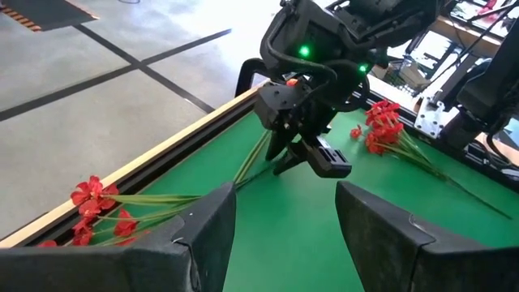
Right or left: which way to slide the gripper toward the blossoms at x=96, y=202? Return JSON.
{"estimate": "left"}
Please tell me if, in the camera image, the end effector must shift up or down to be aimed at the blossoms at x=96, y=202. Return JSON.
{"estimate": "down"}
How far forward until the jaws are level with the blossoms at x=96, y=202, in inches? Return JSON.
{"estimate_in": 6.1}
